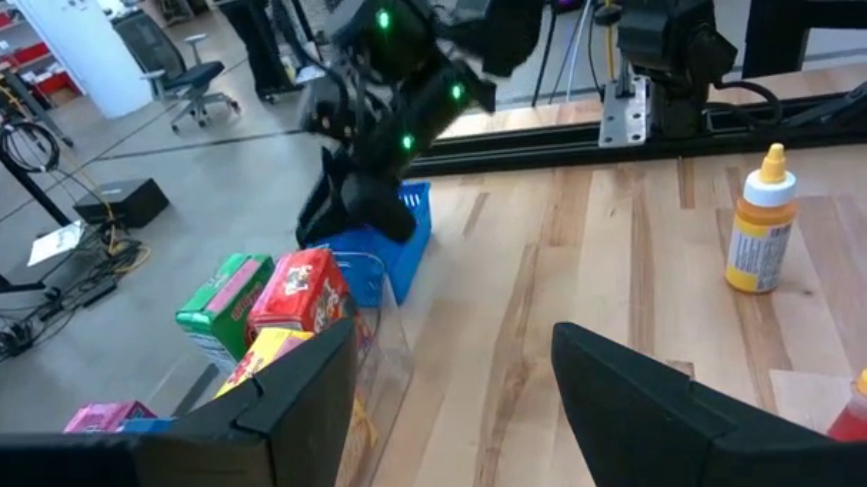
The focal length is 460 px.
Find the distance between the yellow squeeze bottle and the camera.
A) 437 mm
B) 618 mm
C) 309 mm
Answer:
C
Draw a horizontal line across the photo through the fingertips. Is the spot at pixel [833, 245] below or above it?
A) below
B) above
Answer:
B
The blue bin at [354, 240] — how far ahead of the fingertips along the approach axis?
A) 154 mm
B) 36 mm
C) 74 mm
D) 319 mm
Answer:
D
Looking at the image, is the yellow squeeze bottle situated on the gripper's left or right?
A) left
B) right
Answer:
B
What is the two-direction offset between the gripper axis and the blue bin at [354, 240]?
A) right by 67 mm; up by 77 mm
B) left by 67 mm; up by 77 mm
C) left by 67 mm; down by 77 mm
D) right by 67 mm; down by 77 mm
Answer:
C
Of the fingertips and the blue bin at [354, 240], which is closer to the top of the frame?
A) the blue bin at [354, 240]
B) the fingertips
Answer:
A
